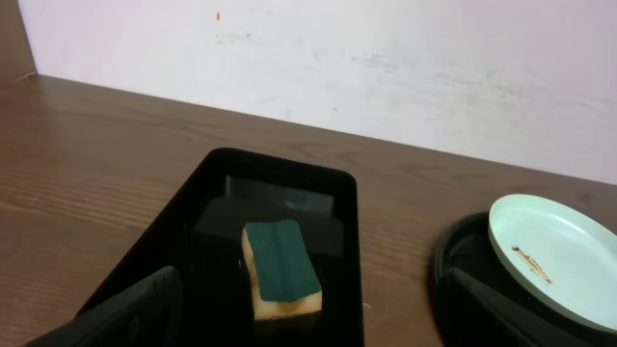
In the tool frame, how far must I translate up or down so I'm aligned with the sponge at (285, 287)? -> down 0.125 m
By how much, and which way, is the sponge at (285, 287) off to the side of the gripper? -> left 0.020 m
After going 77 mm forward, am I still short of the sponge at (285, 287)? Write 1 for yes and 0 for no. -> 1
